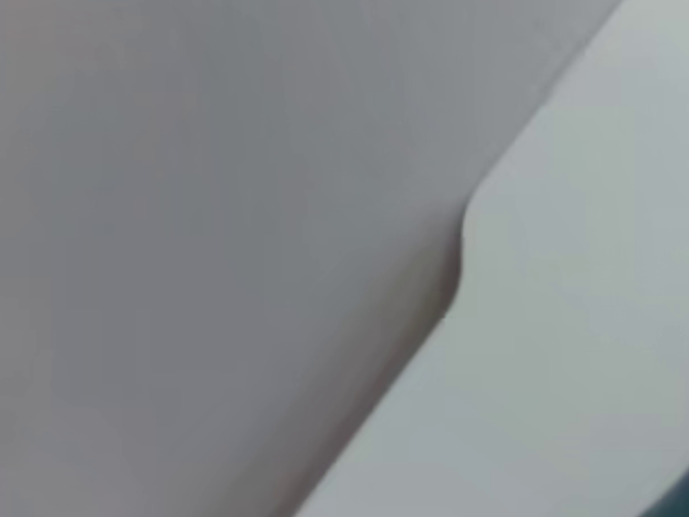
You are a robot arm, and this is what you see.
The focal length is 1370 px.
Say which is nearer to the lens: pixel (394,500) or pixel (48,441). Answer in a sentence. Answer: Looking at pixel (394,500) and pixel (48,441), the camera sits closer to pixel (48,441).
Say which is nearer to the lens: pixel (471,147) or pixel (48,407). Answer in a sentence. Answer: Looking at pixel (471,147) and pixel (48,407), the camera sits closer to pixel (48,407).
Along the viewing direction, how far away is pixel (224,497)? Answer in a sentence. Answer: The z-distance from the camera to pixel (224,497) is 0.503 m.
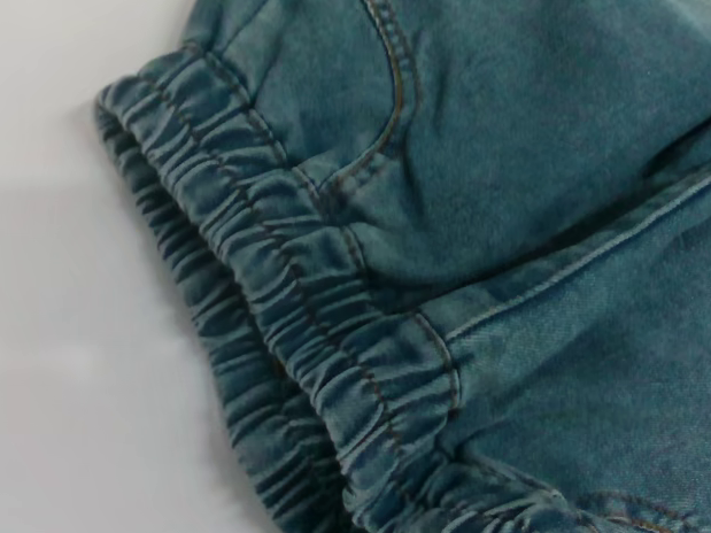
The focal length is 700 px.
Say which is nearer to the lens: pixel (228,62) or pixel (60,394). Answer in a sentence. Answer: Looking at pixel (228,62) and pixel (60,394), the camera sits closer to pixel (60,394).
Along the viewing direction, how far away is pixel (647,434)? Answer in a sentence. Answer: The z-distance from the camera to pixel (647,434) is 0.256 m.
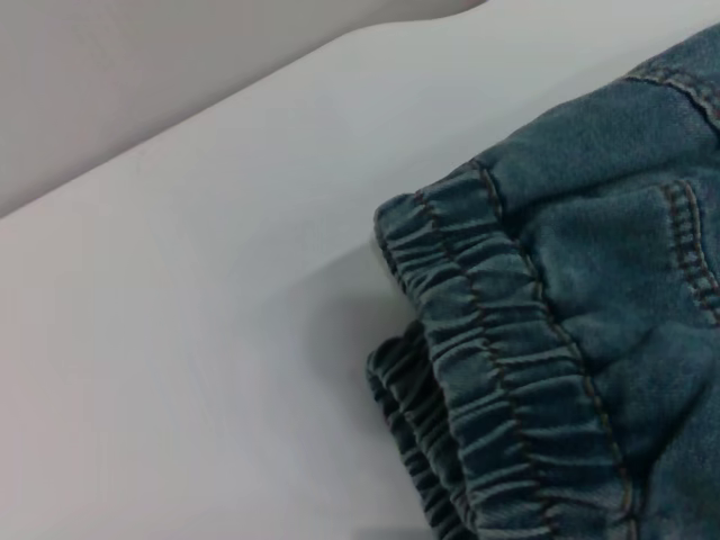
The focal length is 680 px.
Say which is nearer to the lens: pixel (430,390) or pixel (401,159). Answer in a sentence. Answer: Looking at pixel (430,390) and pixel (401,159), the camera sits closer to pixel (430,390).
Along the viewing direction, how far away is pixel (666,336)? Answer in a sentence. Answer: The z-distance from the camera to pixel (666,336) is 0.214 m.
